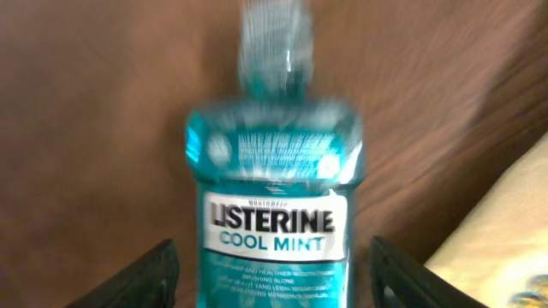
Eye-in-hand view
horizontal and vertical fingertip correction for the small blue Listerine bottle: Right: 0.001 m; up: 0.029 m.
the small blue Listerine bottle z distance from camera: 0.106 m.
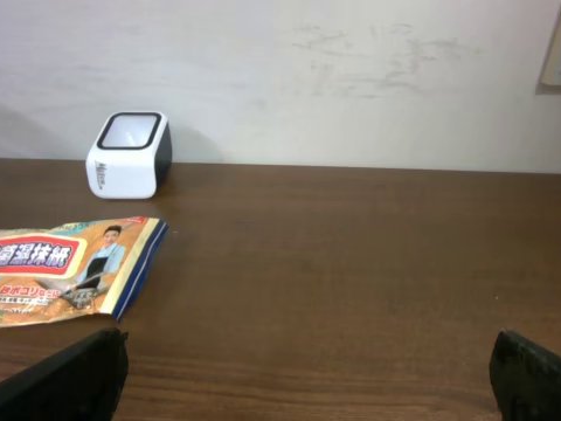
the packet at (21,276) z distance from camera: 0.326 m.
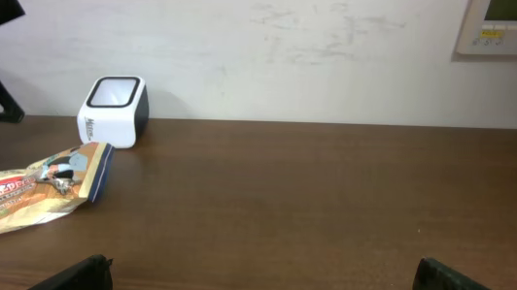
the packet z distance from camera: 0.337 m.
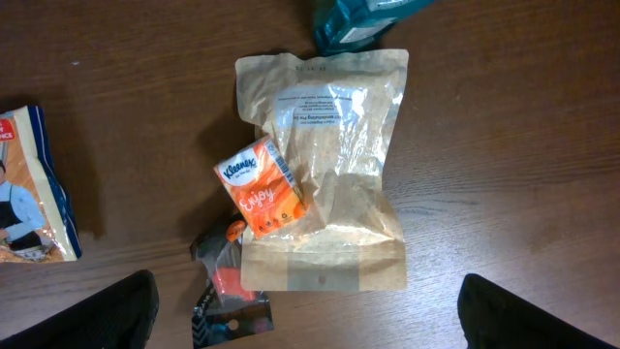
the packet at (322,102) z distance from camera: 0.260 m.
